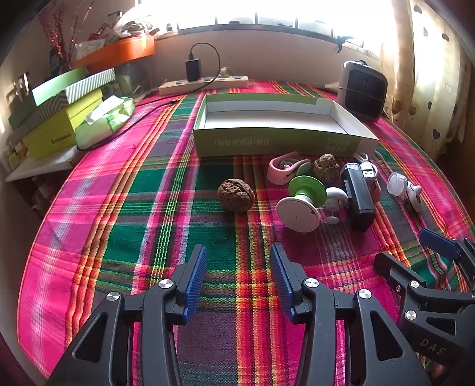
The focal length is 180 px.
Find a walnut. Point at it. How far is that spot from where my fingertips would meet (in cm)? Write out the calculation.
Where the fingertips would meet: pixel (237, 249), depth ≈ 13.1 cm
Walnut: pixel (236, 196), depth ≈ 13.7 cm
Forward = object depth - fingertip depth = 13.7 - 13.1 = 0.6 cm
Right of the fingertips ≈ 0.0 cm
Down from the fingertips ≈ -3.9 cm
Distance = √(forward² + right² + down²) = √(0.6² + 0.0² + (-3.9)²) = 3.9 cm
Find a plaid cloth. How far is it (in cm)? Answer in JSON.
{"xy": [132, 209], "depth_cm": 15.5}
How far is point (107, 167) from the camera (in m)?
0.203
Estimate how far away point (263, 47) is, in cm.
45.6
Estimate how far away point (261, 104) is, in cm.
28.5
